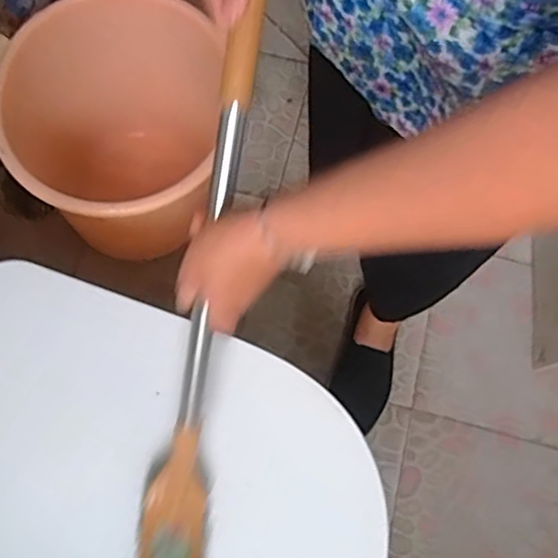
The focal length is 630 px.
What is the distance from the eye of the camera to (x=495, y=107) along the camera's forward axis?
1.075 ft

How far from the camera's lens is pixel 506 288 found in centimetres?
108.8

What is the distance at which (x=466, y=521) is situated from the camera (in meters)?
0.98

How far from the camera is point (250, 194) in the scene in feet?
3.64

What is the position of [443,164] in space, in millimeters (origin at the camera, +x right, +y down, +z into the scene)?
(85, -61, 344)

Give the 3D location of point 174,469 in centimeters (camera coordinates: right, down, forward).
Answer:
(-9.3, 16.6, 54.4)

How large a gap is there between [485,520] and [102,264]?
0.72 metres

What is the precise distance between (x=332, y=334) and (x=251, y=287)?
0.62 meters

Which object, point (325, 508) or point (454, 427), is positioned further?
point (454, 427)

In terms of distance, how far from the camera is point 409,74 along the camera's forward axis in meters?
0.57

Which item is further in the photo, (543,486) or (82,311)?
(543,486)

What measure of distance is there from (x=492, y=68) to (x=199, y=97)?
0.73 meters

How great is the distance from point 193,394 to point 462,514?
0.65m

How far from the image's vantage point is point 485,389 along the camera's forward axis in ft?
3.45

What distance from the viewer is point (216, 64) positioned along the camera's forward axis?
110.9cm

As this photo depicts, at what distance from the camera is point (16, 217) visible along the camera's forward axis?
1.09 m

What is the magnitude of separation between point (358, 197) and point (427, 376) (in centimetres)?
72.9

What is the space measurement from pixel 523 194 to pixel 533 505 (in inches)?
32.64

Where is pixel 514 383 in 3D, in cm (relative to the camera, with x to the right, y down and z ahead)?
(37.3, 16.7, 105.6)

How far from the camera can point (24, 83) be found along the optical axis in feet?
3.12
